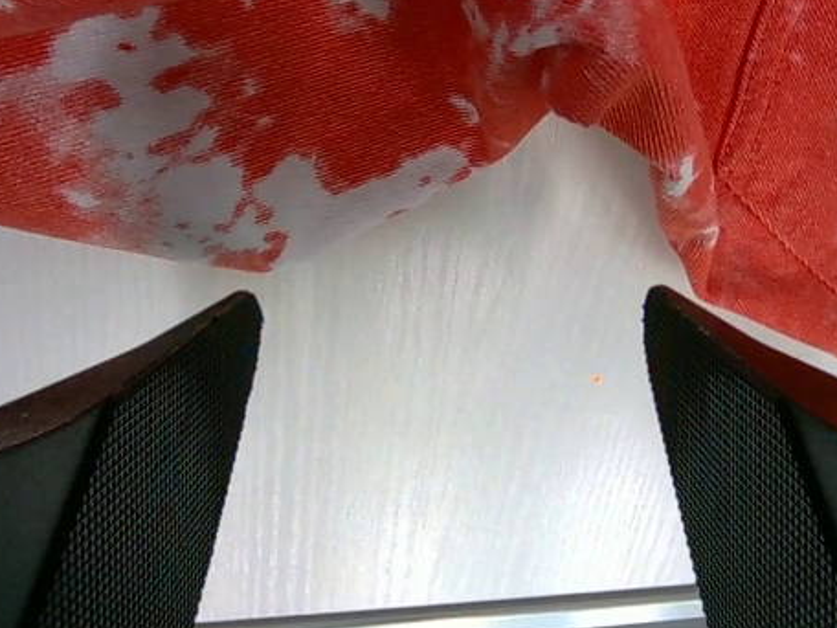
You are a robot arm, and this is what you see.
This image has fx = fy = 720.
Operator: how far in front of the tool tip is the fabric @ column 212, row 17, along the approach
Answer in centimeters. Number only.
Robot: 3.7
Operator: In which direction and by how much should the end effector translate sideways to align with the fabric @ column 212, row 17 (centimeters)?
Robot: left 4.5
